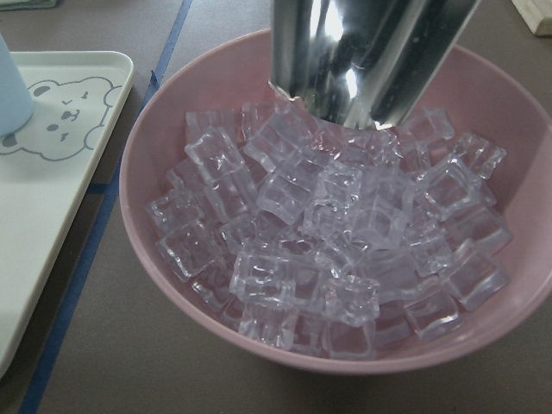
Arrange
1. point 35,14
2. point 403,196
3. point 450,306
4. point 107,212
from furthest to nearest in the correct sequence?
point 35,14 > point 107,212 > point 403,196 > point 450,306

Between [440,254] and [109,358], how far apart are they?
188mm

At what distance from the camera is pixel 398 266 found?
19.1 cm

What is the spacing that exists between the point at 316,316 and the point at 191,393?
0.289 ft

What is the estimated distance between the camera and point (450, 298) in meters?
0.19

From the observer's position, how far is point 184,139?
228mm

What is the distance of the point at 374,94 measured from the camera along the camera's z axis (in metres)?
0.18

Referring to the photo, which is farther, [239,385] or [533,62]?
[533,62]

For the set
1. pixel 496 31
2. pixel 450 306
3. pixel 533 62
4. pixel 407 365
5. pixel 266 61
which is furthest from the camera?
pixel 496 31

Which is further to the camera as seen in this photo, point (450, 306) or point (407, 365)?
point (450, 306)

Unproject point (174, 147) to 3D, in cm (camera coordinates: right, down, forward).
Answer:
(-5.6, -3.4, 22.2)

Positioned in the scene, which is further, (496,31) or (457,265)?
(496,31)

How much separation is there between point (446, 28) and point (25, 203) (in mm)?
293

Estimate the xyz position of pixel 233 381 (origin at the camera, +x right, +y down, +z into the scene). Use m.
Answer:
(-0.023, 0.093, 0.217)

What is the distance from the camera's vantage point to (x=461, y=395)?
0.681ft

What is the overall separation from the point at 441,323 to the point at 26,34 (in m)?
0.48

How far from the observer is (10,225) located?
282mm

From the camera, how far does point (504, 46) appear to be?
1.225 ft

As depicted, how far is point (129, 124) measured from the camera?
1.108ft

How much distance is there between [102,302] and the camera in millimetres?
247

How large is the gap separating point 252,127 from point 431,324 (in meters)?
0.14

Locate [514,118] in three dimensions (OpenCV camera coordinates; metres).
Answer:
(0.121, -0.046, 0.203)

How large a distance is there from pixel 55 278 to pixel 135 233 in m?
0.13
